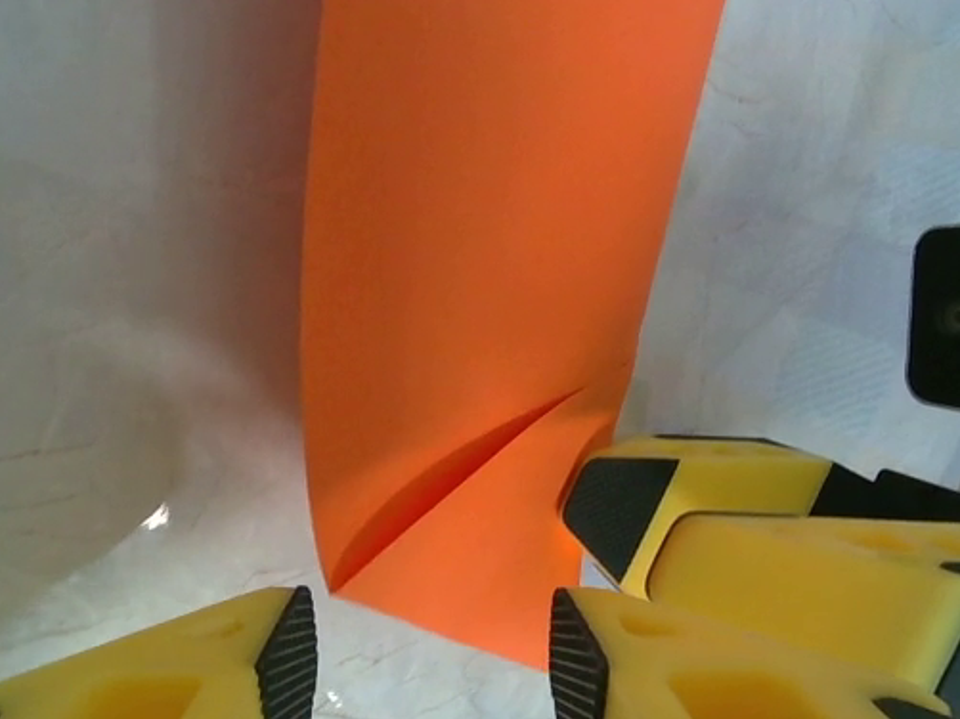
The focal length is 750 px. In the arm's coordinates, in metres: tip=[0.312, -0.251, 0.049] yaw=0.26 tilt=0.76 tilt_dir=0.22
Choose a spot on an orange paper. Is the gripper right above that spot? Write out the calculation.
Orange paper: pixel (519, 29)
Spot straight below the gripper: (291, 511)
Gap right in the picture: about 0.042 m
Gap up in the picture: about 0.064 m
Picture right, in the arm's axes = (cos(yaw), sin(yaw)) = (cos(0.26), sin(0.26)) = (0.966, 0.257)
Picture up, in the arm's axes = (-sin(yaw), cos(yaw)) = (-0.257, 0.966)
Move = gap right * picture right + gap up * picture up = 0.042 * (0.966, 0.257) + 0.064 * (-0.257, 0.966) = (0.024, 0.073) m
Goal = tip + move = (0.312, -0.251) + (0.024, 0.073) = (0.336, -0.178) m
Distance to move = sqrt(0.024^2 + 0.073^2) = 0.077 m
Lined up (within 0.02 m)? 0.077 >= 0.02, so no
